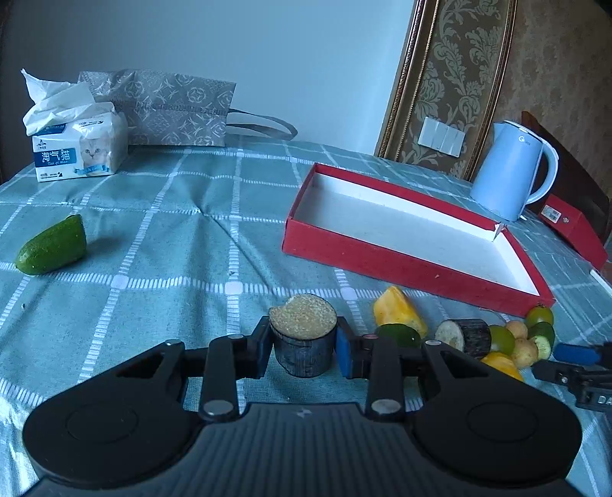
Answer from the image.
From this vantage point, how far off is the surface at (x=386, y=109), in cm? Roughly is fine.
About 69 cm from the camera.

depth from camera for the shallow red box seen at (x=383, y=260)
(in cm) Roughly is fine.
The camera is 24 cm from the shallow red box seen at (x=383, y=260).

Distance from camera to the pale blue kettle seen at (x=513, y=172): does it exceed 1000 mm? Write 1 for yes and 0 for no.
0

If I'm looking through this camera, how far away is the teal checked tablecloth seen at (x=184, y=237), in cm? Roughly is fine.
It's 24 cm away.

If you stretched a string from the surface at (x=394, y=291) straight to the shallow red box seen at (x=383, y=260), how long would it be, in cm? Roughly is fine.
4 cm

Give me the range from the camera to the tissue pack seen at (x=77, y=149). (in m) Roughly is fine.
The camera is 0.26 m from the tissue pack seen at (x=77, y=149).

